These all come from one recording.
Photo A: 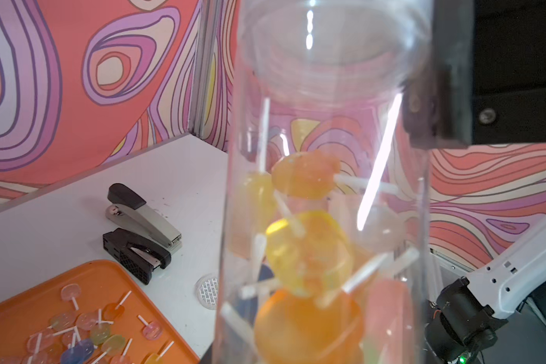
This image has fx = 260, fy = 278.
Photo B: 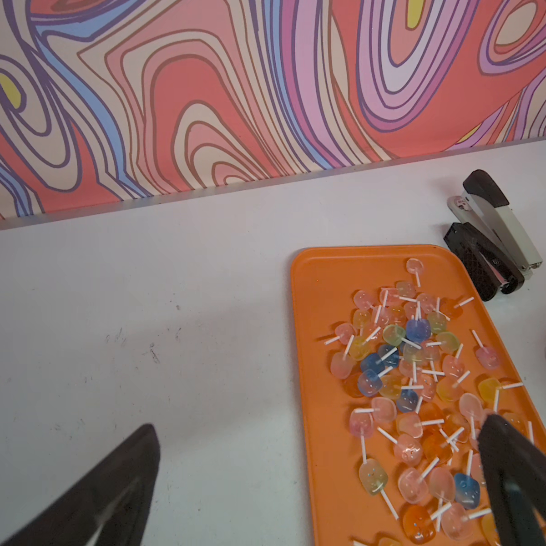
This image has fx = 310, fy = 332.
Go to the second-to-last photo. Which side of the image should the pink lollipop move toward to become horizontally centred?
Right.
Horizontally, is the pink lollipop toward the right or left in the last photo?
Right.
